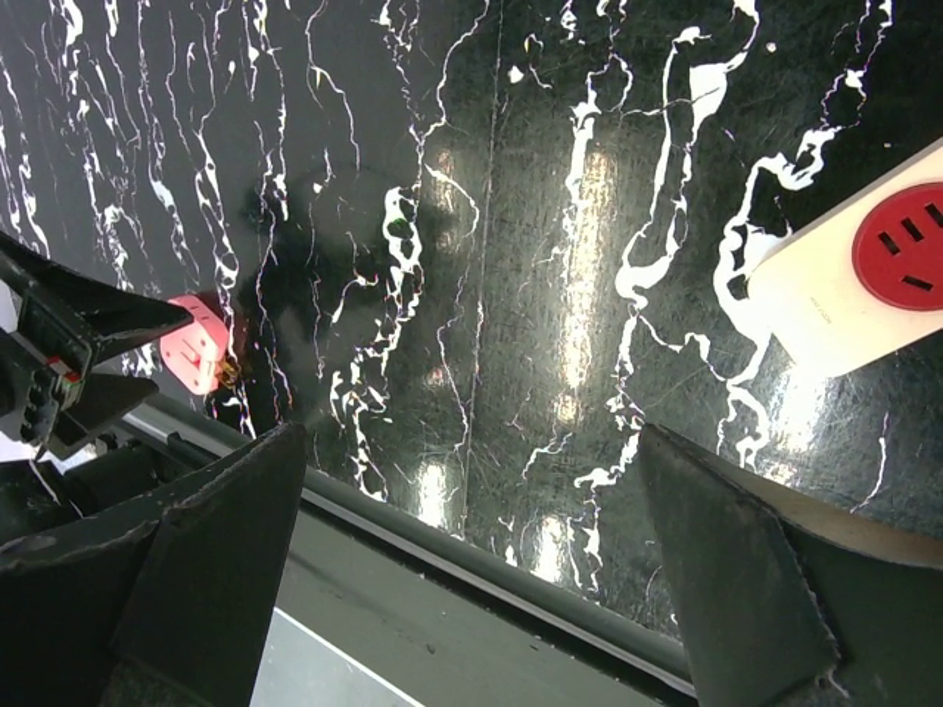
axial distance tip to the power strip at (849,290): 5 centimetres
the power strip at (849,290) side relative to gripper (left/right): right
